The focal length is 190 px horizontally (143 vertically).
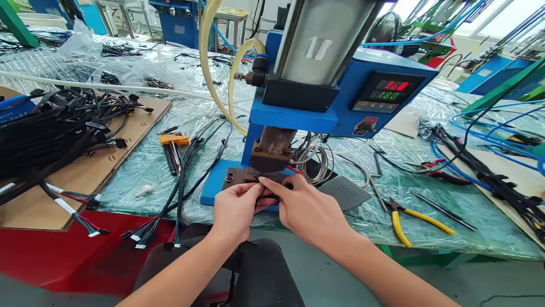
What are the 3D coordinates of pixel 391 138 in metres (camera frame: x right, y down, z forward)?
(0.386, -0.061, 0.674)

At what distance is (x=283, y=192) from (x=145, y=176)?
0.917ft

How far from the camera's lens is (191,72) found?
2.731 ft

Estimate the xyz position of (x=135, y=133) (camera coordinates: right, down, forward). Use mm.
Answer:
(-332, -65, 422)

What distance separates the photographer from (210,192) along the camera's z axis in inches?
12.53

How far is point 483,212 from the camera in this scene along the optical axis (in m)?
0.46

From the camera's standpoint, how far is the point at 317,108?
0.592 feet

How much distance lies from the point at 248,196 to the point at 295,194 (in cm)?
6.7

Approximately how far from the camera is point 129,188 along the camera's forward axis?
1.015 ft

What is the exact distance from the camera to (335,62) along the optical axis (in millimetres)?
161

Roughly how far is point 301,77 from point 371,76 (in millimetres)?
73

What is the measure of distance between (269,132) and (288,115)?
66 millimetres

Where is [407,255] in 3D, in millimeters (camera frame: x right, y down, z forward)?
(731, 739, 1044)

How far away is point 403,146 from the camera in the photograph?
0.65 meters

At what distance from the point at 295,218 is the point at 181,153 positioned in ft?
1.05

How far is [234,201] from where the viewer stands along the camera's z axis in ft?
0.83

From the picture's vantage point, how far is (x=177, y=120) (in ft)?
1.74
